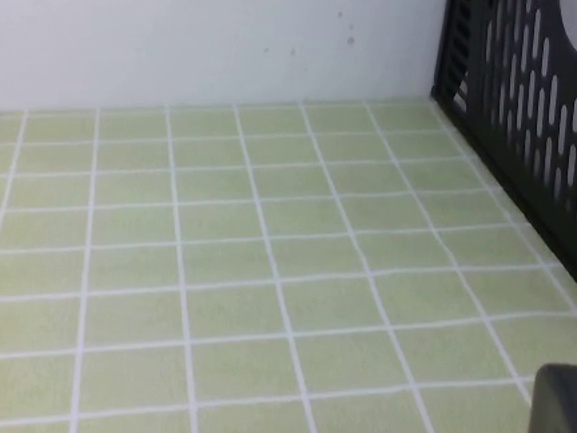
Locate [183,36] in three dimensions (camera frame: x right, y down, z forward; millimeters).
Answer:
(-77, -133, 600)

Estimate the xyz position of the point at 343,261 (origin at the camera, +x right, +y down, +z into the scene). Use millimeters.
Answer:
(31, 25, 455)

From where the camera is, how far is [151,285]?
42.9 centimetres

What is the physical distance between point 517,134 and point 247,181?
6.84 inches

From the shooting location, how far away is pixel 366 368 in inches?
15.01

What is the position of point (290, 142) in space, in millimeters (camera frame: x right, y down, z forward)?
(1, -53, 581)

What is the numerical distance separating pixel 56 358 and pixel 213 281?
9.3cm

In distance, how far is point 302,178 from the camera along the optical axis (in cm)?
53.6

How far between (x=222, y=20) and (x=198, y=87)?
0.06 metres

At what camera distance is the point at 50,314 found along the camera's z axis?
405 mm

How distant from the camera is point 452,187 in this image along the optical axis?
0.53 metres

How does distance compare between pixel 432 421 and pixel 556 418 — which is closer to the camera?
pixel 556 418

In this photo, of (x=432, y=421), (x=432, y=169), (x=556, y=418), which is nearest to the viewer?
(x=556, y=418)

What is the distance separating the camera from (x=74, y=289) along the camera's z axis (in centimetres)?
42.3

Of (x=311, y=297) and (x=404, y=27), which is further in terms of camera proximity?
(x=404, y=27)

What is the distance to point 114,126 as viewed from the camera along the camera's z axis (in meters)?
0.59

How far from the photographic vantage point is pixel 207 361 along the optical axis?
380 mm

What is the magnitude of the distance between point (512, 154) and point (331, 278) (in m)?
0.16

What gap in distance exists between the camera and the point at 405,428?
1.149ft

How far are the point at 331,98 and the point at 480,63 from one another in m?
0.13

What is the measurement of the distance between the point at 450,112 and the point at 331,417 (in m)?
0.33

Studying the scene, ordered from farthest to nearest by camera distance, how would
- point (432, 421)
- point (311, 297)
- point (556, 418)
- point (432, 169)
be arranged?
point (432, 169) → point (311, 297) → point (432, 421) → point (556, 418)

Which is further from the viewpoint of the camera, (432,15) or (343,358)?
(432,15)
